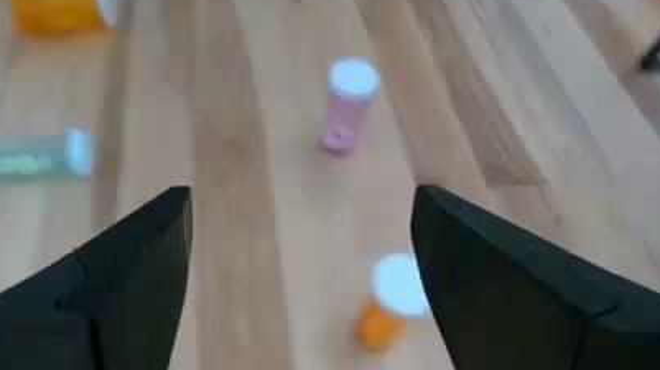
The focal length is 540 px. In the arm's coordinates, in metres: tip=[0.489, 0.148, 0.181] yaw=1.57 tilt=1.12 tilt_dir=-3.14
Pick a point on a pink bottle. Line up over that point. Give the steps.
Pink bottle: pixel (348, 107)
Where the gripper would land: below the image
Gap right in the image ≈ 0.039 m
Gap up in the image ≈ 0.148 m
Image right, in the arm's axes = (cos(yaw), sin(yaw)) = (cos(1.57), sin(1.57)) = (0.001, 1.000)
Image up, in the arm's axes = (-sin(yaw), cos(yaw)) = (-1.000, 0.001)
Move = gap right × image right + gap up × image up = 0.039 × (0.001, 1.000) + 0.148 × (-1.000, 0.001) = (-0.148, 0.039) m
Target = tip + move = (0.489, 0.148) + (-0.148, 0.039) = (0.341, 0.187) m
Length of the move = √((-0.148)² + 0.039²) = 0.153 m
Lined up to begin with (within 0.02 m)? 0.153 ≥ 0.02, so no
